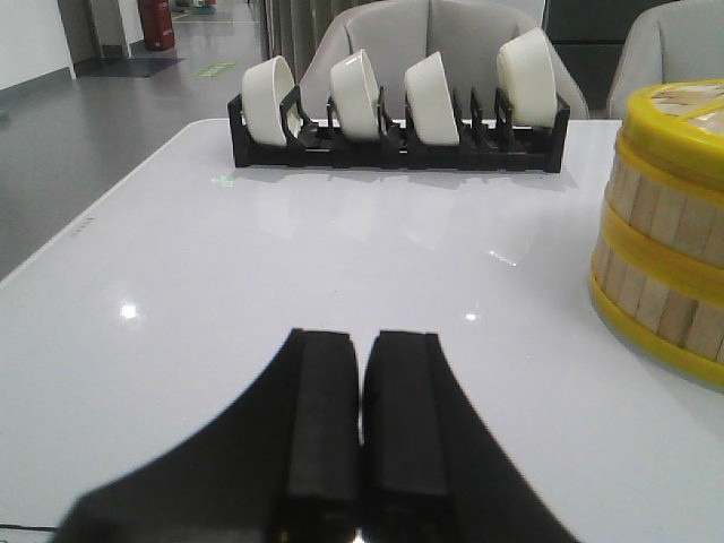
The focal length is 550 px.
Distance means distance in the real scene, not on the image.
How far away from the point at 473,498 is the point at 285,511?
24mm

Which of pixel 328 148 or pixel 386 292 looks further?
pixel 328 148

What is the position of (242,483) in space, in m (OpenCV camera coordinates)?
(-0.015, 0.029, 0.068)

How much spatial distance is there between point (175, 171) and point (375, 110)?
26.0 cm

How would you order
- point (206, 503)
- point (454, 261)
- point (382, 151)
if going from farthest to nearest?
point (382, 151) > point (454, 261) > point (206, 503)

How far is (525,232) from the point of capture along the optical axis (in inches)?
21.26

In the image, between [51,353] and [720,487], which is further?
[51,353]

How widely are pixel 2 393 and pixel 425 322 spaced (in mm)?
283

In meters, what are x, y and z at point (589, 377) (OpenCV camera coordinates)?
(0.146, 0.084, 0.360)

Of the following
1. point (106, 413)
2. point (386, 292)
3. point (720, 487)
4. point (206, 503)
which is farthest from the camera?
point (386, 292)

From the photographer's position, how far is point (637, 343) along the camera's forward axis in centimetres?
38.4

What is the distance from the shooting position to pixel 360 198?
61.7cm

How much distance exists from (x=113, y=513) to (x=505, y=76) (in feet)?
2.190

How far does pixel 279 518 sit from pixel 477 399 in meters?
0.296

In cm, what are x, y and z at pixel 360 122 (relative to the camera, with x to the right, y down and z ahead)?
(-0.3, -15.1, 67.8)

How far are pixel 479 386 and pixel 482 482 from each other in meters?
0.292

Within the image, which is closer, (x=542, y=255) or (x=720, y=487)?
(x=720, y=487)

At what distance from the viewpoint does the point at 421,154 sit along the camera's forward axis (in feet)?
2.225

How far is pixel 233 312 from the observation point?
0.428 metres

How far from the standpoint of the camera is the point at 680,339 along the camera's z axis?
1.167ft

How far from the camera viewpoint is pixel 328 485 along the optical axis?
72mm

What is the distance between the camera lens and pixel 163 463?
70 millimetres

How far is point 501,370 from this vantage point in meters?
0.367
